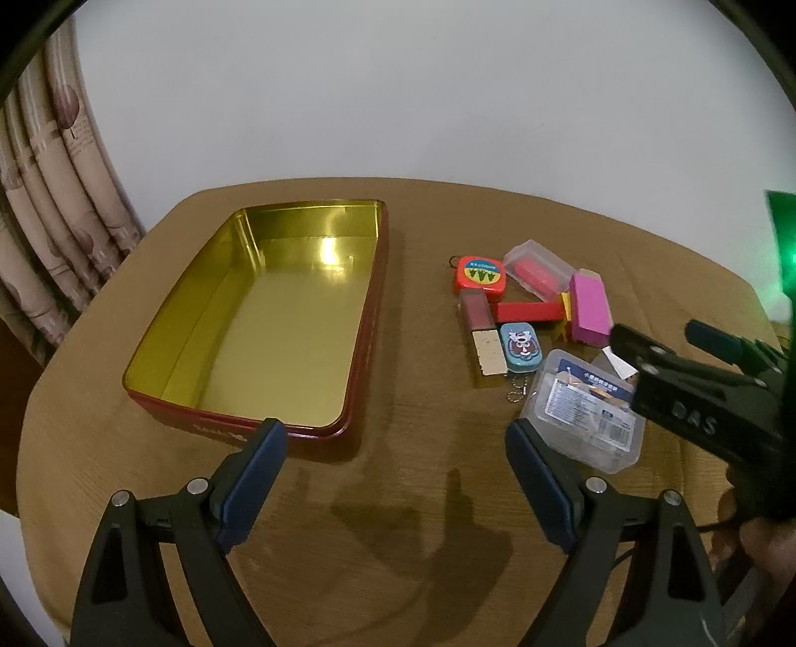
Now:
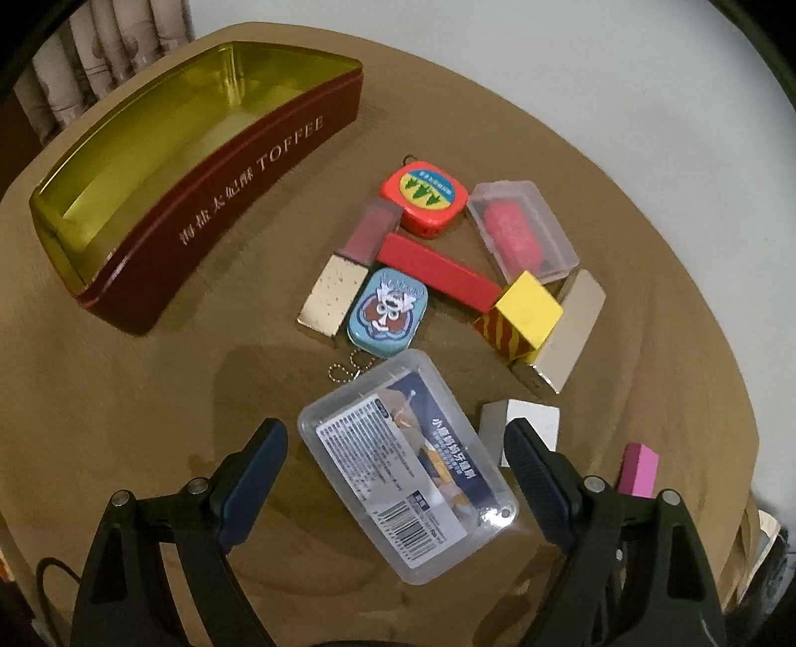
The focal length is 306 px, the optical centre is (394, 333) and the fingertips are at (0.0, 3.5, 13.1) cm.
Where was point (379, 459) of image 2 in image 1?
[579, 406]
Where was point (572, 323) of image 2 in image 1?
[594, 301]
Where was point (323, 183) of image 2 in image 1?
[414, 297]
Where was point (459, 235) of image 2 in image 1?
[511, 291]
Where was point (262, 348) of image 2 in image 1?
[459, 411]
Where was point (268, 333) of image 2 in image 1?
[457, 400]
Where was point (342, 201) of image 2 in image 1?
[435, 303]
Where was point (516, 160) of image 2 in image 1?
[497, 226]
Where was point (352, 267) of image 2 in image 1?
[488, 332]
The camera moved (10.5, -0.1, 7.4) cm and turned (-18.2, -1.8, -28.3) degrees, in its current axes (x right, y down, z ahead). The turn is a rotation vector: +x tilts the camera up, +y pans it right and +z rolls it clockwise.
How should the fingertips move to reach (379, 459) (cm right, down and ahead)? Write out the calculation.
In image 1: (579, 406)
Lens distortion: too large to triangulate
Depth ≈ 12.5 cm
Right of the camera ≈ -0.7 cm
Down from the camera ≈ 5.5 cm
Offset = (right, down, depth) − fingertips = (-0.7, 5.5, 12.5) − (0.0, 3.5, 13.1) = (-0.7, 2.0, -0.6) cm
Would closing now pinch that exact spot? maybe
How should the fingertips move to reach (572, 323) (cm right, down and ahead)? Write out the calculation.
In image 1: (594, 301)
Lens distortion: too large to triangulate
Depth ≈ 16.6 cm
Right of the camera ≈ 11.0 cm
Down from the camera ≈ -0.6 cm
Offset = (right, down, depth) − fingertips = (11.0, -0.6, 16.6) − (0.0, 3.5, 13.1) = (11.0, -4.1, 3.5) cm
Would closing now pinch that exact spot? no
